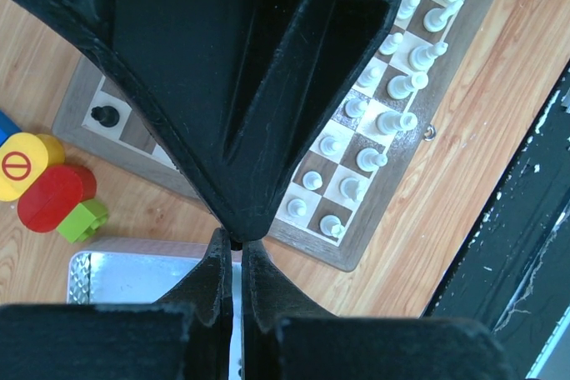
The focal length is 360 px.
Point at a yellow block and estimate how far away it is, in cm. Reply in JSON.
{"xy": [30, 152], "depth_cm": 29.4}
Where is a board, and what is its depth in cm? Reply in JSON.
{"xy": [123, 143], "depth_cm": 30.1}
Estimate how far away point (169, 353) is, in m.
0.032
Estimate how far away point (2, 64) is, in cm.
31.5
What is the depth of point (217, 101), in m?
0.088
